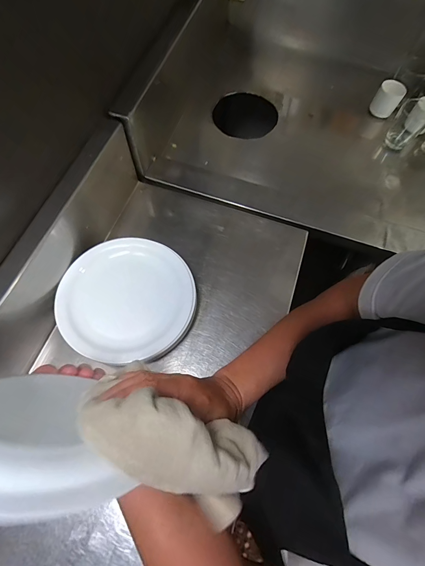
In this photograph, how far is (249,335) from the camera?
1.786 feet

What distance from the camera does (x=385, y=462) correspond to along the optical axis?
225 mm

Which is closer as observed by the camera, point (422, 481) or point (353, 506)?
point (422, 481)

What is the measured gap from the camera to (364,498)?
22.1 centimetres

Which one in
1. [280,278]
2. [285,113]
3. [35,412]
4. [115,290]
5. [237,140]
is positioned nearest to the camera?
[35,412]

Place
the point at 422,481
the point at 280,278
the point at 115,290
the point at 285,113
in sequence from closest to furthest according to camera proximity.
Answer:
the point at 422,481 < the point at 115,290 < the point at 280,278 < the point at 285,113

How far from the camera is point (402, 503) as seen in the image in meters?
0.20

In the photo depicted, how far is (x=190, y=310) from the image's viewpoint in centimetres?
50.8

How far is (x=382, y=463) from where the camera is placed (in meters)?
0.23

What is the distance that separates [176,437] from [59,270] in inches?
17.48

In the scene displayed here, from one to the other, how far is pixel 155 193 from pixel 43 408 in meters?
0.51

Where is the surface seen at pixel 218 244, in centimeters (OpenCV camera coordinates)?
(1.2, -8.1, 61.6)

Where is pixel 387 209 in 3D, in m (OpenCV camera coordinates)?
(0.438, -0.183, 0.730)

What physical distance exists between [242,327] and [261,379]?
0.20 meters

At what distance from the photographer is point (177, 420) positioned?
8.41 inches

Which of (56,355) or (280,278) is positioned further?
(280,278)

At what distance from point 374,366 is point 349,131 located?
80.0 centimetres

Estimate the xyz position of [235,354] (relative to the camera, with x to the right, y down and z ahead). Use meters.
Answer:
(0.042, 0.130, 0.527)

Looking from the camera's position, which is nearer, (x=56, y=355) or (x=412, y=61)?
(x=56, y=355)

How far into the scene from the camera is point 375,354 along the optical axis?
0.28 meters

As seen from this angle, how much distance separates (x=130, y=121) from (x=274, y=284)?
0.41 metres

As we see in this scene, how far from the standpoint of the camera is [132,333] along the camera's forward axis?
0.49 meters

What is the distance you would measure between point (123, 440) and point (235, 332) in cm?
35.0
